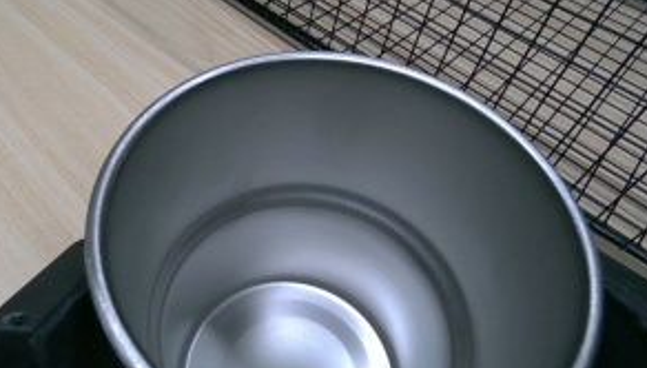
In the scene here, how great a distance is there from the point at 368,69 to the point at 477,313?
0.162 feet

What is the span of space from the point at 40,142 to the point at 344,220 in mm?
133

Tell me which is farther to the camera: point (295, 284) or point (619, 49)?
point (619, 49)

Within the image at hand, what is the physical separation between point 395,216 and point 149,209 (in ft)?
0.167

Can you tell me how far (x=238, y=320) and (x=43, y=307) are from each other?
0.063m

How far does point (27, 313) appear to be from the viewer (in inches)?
2.28

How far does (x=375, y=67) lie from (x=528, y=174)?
0.104 feet

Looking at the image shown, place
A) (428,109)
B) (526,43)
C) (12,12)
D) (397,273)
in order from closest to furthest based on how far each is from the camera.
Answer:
(428,109) < (397,273) < (12,12) < (526,43)

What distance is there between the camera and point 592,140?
0.756 feet

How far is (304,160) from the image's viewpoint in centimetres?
9.9

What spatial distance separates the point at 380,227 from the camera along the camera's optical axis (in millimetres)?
108

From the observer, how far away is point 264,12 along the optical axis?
0.804 feet

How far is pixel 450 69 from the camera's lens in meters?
0.249

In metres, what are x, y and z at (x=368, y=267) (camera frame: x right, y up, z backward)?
(0.011, -0.020, -0.116)

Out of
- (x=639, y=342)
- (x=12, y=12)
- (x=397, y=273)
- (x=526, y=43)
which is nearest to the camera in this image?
(x=639, y=342)

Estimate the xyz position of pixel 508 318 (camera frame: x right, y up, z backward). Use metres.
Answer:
(0.031, -0.023, -0.084)

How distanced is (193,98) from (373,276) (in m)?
0.061

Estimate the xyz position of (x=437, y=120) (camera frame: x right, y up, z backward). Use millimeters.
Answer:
(20, 11, -91)

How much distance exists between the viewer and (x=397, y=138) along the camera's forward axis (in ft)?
0.313

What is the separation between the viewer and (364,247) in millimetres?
113

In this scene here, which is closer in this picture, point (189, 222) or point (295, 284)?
point (189, 222)

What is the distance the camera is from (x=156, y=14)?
24.0 cm

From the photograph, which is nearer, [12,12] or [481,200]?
[481,200]
